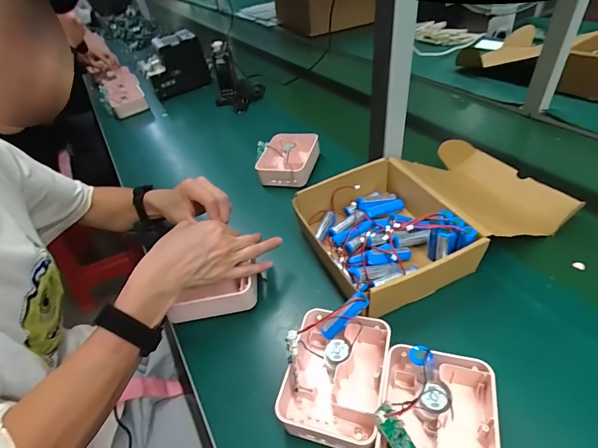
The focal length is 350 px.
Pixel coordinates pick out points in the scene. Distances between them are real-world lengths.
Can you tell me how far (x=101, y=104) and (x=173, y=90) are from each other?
219mm

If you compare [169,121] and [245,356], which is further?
[169,121]

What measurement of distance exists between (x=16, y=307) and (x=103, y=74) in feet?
3.38

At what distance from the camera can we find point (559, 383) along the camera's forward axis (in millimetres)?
362

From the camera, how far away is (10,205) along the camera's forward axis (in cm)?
44.9

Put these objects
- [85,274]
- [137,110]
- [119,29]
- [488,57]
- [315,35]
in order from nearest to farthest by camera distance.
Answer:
[488,57] < [137,110] < [85,274] < [315,35] < [119,29]

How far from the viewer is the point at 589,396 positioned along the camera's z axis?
34.7 cm

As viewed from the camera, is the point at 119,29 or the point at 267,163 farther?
the point at 119,29

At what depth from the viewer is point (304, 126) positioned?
3.634 feet

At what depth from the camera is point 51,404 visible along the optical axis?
1.025ft

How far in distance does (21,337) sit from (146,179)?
0.49 meters

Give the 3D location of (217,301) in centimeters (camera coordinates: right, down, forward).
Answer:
(-10.8, 10.4, 46.6)

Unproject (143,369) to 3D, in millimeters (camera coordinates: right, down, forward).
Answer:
(-260, 243, 585)

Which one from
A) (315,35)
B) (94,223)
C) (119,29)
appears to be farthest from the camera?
(119,29)

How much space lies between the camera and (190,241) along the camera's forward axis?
415 mm

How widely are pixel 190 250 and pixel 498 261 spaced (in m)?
0.40

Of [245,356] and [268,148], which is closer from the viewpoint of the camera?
[245,356]

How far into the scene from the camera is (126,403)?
52.7cm

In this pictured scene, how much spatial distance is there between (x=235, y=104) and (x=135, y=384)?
0.69m

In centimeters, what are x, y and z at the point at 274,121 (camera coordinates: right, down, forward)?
(-7.6, -31.4, 106.9)

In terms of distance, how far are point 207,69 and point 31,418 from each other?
1060 millimetres

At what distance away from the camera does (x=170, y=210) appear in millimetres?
537

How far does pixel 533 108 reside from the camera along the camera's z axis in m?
0.76
